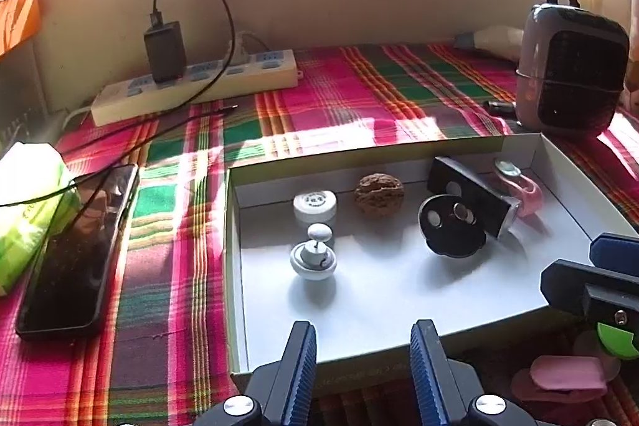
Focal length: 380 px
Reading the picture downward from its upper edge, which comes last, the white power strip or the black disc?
the black disc
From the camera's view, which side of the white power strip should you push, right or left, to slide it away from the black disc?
right
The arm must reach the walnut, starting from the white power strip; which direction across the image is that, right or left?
right
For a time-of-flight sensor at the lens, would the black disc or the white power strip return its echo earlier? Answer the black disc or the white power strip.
the black disc
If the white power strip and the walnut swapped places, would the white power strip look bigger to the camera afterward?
yes
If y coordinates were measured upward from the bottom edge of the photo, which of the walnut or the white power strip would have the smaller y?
the walnut
